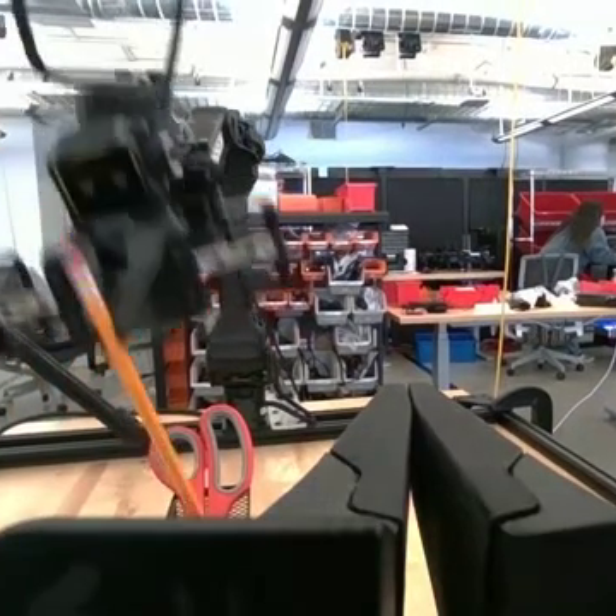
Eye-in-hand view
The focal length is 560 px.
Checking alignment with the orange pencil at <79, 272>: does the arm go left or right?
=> Left.
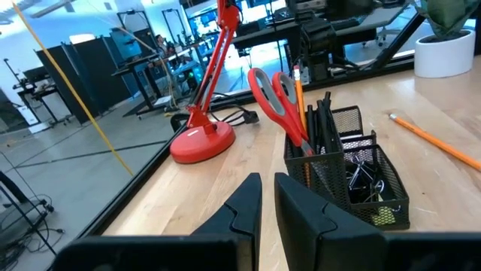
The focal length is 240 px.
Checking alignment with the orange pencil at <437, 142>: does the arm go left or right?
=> Right.
